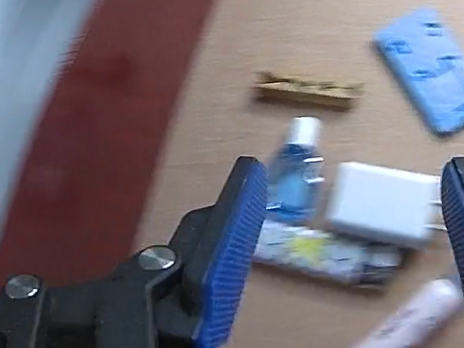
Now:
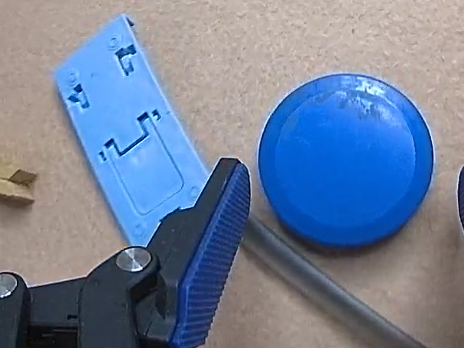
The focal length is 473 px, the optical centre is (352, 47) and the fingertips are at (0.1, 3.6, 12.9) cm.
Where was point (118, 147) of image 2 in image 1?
[426, 74]
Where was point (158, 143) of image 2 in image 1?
[454, 72]
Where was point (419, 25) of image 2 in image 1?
out of view
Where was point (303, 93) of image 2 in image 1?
out of view
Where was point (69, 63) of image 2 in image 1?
[383, 31]
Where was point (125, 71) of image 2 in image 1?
[433, 35]
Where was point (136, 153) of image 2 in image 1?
[438, 77]
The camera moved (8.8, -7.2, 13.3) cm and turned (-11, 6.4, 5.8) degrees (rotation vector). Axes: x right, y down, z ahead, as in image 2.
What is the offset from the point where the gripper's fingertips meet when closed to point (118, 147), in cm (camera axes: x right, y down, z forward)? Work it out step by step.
Same point in image 1: (426, 74)
Lens distortion: too large to triangulate
Estimated depth ~ 13.7 cm
Right of the camera ~ -7.5 cm
Down from the camera ~ 3.2 cm
Offset = (right, down, depth) - fingertips = (-7.5, 3.2, 13.7) - (0.1, 3.6, 12.9) = (-7.6, -0.4, 0.8) cm
Between the fingers? no
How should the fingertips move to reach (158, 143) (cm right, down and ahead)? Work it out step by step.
Same point in image 1: (454, 72)
Lens distortion: too large to triangulate
Estimated depth ~ 13.6 cm
Right of the camera ~ -6.0 cm
Down from the camera ~ 3.0 cm
Offset = (right, down, depth) - fingertips = (-6.0, 3.0, 13.6) - (0.1, 3.6, 12.9) = (-6.1, -0.6, 0.7) cm
Between the fingers? no
